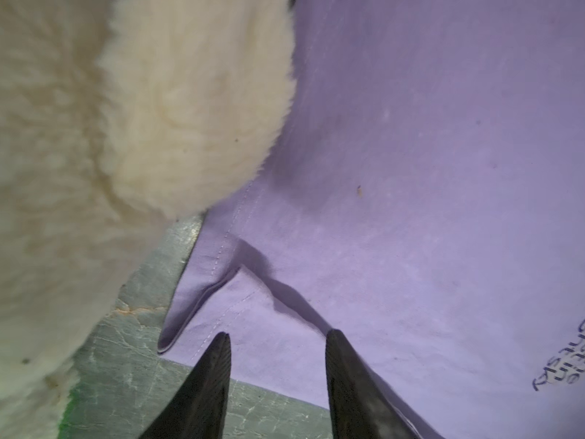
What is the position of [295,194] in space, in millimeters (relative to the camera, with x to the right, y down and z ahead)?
(1, -13, 129)

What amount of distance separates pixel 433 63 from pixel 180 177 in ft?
0.405

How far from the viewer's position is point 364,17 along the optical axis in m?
0.104

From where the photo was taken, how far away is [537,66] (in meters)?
0.126

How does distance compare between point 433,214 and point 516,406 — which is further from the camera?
point 516,406

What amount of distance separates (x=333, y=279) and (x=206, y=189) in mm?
105

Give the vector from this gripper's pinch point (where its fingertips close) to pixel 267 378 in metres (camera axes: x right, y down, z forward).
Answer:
(-0.012, 0.057, 0.081)

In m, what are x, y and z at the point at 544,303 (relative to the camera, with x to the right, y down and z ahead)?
(0.187, 0.058, 0.196)

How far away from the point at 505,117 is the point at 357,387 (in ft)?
0.479

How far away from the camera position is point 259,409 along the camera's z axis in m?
0.188

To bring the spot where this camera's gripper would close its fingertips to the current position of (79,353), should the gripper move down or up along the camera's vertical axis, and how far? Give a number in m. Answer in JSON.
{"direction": "down", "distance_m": 0.027}

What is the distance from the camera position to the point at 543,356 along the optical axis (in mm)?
223

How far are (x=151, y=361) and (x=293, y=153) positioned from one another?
0.149 meters

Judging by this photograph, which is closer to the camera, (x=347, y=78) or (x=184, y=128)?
(x=184, y=128)

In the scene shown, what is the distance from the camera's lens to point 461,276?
0.169 meters

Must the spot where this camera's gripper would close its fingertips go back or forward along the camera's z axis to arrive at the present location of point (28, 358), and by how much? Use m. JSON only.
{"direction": "back", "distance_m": 0.039}

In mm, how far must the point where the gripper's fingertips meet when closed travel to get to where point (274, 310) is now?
55

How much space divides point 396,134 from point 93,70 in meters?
0.123

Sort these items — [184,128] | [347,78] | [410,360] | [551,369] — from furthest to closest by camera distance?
[551,369] > [410,360] > [347,78] > [184,128]

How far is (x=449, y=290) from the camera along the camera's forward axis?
6.78 inches

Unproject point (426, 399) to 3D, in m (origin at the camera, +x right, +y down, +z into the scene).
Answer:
(0.111, 0.139, 0.217)

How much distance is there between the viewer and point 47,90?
45 mm

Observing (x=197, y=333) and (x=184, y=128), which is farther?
(x=197, y=333)

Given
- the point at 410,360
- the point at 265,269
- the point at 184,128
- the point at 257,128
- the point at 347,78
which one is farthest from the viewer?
the point at 410,360

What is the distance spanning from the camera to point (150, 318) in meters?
0.142

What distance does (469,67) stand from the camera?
4.71 inches

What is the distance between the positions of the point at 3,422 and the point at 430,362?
0.236 meters
